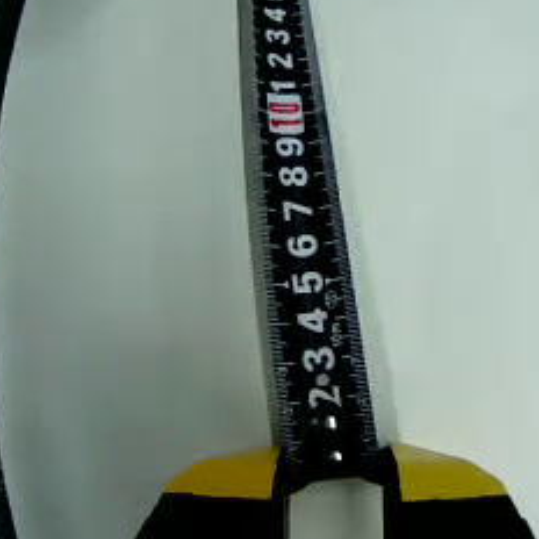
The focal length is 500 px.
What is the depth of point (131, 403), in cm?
13.2
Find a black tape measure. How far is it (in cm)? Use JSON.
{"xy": [307, 296], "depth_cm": 12.4}
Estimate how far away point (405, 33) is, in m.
0.16
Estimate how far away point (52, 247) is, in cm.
14.7
